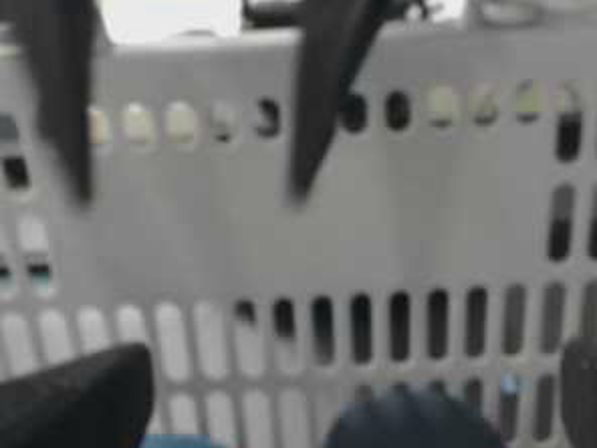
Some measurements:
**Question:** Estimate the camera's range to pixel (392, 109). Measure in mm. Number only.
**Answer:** 405

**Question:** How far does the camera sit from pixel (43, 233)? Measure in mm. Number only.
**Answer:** 432

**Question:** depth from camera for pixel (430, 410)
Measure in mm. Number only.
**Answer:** 452

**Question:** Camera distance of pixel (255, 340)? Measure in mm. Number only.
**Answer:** 458

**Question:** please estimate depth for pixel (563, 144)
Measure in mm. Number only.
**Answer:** 410

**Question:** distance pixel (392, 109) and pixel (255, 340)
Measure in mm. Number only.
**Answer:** 102

